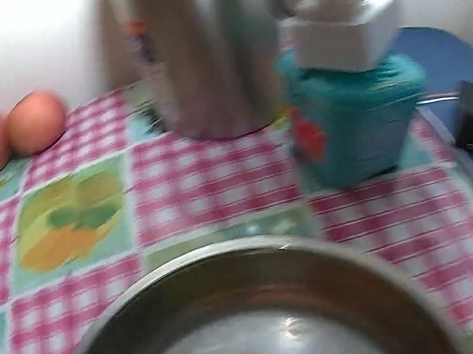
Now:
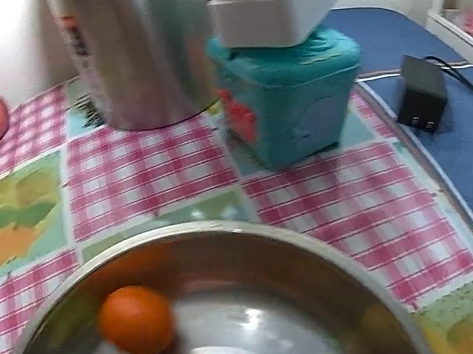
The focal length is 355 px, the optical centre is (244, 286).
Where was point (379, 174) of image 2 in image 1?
[437, 199]
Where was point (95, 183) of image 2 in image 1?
[159, 190]
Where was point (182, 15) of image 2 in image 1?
[250, 30]
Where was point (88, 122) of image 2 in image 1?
[151, 128]
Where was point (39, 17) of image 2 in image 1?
[101, 20]
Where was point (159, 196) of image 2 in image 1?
[225, 208]
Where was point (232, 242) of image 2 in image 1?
[297, 258]
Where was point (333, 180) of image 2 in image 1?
[394, 202]
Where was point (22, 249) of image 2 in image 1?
[82, 251]
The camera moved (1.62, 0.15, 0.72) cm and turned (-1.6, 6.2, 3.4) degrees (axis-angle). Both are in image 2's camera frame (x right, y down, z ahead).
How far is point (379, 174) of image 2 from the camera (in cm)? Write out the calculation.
In image 1: (437, 199)
Lens distortion: too large to triangulate
Estimated depth ≈ 23.7 cm
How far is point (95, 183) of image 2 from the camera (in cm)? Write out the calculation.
In image 1: (159, 190)
Lens distortion: too large to triangulate
Estimated depth ≈ 25.1 cm
